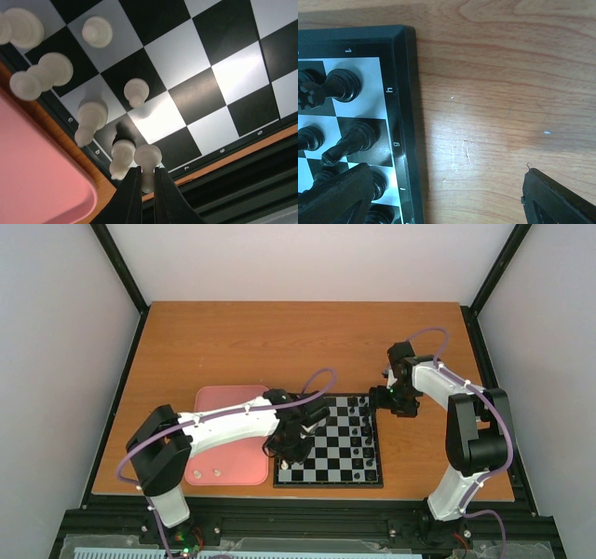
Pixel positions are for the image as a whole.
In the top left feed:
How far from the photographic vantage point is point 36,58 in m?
0.107

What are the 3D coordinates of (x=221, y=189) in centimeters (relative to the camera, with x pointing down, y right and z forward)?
(8.3, 8.2, 19.8)

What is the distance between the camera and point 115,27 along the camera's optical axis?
0.336ft

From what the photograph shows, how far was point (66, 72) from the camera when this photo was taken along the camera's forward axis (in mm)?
103

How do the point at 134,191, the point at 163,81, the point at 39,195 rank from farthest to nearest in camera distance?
1. the point at 39,195
2. the point at 163,81
3. the point at 134,191

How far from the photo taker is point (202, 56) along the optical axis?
0.112m

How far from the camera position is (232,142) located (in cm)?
14.1

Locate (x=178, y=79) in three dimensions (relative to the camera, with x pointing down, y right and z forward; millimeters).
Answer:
(-21, 20, 117)

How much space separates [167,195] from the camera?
0.206ft

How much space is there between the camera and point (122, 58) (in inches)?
4.32

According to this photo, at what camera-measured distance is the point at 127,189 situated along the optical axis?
0.068 metres

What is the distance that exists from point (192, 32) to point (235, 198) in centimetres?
18.0

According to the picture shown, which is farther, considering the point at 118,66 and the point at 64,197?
the point at 64,197

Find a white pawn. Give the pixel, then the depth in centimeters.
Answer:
[147, 157], 10.2 centimeters

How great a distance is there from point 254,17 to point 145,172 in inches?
4.25

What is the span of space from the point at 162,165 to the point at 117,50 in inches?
3.66

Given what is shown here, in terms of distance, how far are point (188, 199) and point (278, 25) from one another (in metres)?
0.182

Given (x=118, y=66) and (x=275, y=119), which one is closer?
(x=118, y=66)
